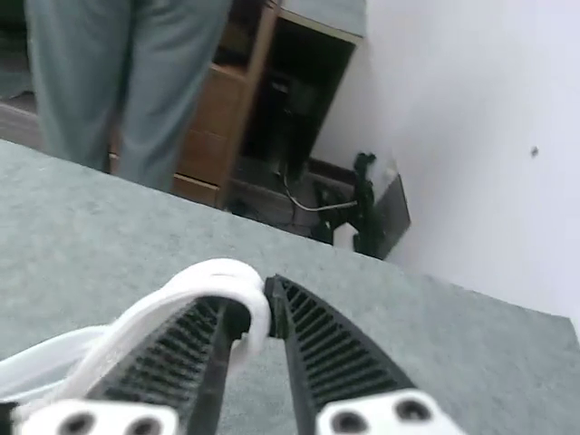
Query: Which is nearer to us in this shot, the surface at (531, 158) or the wooden cabinet seen at (213, 120)?
Result: The surface at (531, 158).
Query: Which is nearer to us in this shot, the surface at (300, 130) or the surface at (132, 175)?
Result: The surface at (132, 175).
Query: Which is nearer to us in this shot, the surface at (294, 150) or the surface at (472, 256)?
Result: The surface at (472, 256).
Query: Which is nearer to us in this shot, the surface at (309, 101) or the surface at (491, 110)?
Result: The surface at (491, 110).
Query: In three-dimensional space, how far apart are the surface at (472, 256) and the wooden cabinet seen at (213, 120)?
Result: 805 millimetres.
Query: how far away is the surface at (132, 175) from the surface at (309, 101)
Result: 701 millimetres.
